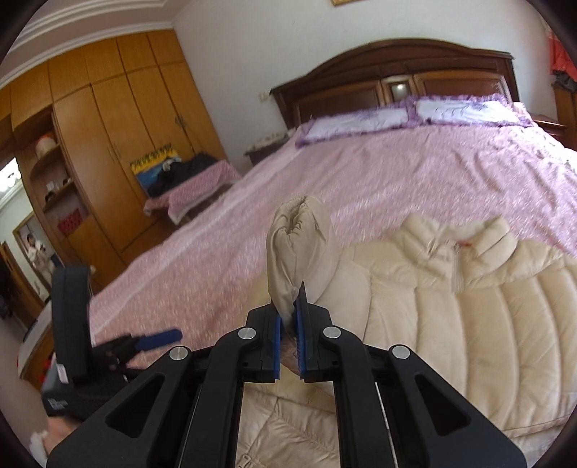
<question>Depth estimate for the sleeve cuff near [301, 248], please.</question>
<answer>~0.126 m</answer>
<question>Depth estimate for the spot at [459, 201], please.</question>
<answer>~0.318 m</answer>
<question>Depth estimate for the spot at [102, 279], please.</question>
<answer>~1.348 m</answer>
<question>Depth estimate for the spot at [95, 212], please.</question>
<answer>~1.287 m</answer>
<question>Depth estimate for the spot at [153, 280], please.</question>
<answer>~0.488 m</answer>
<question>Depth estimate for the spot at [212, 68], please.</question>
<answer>~1.751 m</answer>
